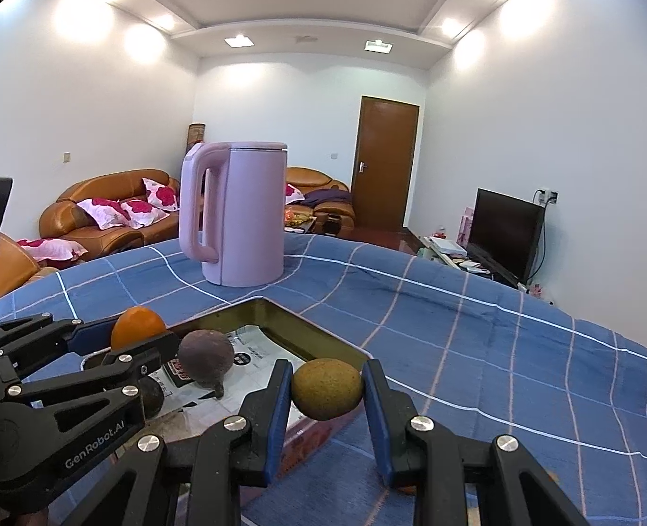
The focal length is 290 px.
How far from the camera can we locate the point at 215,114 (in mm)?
3885

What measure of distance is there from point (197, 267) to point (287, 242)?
16.8cm

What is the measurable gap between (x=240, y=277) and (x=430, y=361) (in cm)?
28.7

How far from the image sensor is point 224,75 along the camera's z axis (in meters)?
3.690

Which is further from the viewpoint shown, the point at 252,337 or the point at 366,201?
the point at 366,201

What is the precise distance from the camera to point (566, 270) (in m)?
1.107

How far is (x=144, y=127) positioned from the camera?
283.0 centimetres

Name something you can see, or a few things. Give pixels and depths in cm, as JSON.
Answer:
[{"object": "dark purple fruit", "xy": [206, 356], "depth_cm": 21.0}, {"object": "brownish-yellow fruit", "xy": [327, 389], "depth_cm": 10.1}]

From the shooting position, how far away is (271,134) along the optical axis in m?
3.984

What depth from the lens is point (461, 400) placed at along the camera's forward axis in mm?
232

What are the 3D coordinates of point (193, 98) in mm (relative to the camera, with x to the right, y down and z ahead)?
(-2030, -2662, 3761)

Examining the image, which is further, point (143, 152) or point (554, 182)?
point (143, 152)

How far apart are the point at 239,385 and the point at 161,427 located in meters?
0.081

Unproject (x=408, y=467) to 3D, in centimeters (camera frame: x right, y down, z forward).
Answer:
(2.2, 5.2, 5.9)

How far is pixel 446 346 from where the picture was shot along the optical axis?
0.318 m

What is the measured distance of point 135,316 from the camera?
14.4 centimetres

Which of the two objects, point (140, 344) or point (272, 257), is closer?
point (140, 344)

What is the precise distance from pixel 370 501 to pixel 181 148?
4.657 m
